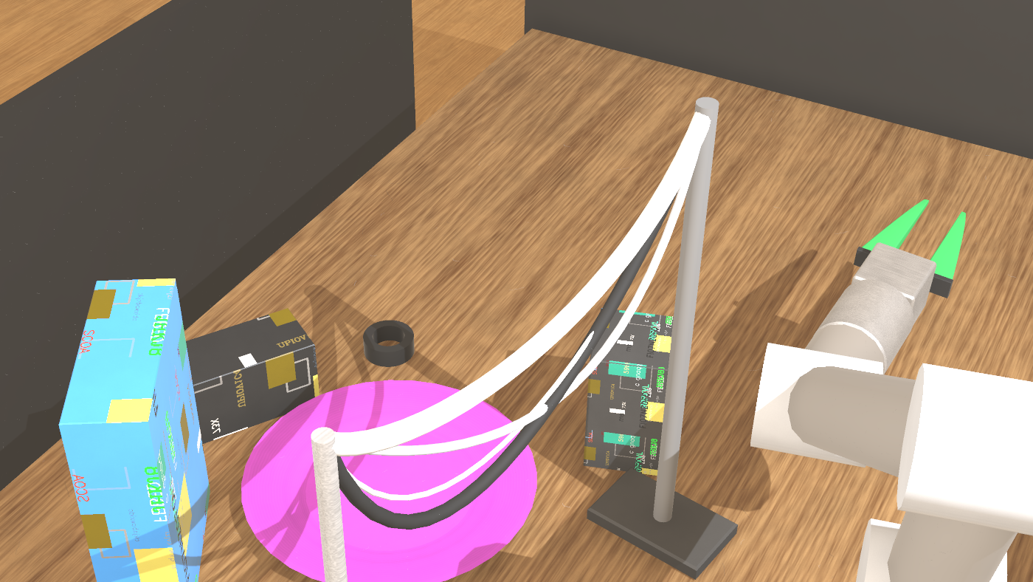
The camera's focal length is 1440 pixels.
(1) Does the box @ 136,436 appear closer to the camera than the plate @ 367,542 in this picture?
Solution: Yes
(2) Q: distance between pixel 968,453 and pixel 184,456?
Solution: 63.5 centimetres
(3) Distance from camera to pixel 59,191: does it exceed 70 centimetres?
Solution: Yes
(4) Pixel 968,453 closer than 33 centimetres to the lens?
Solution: No
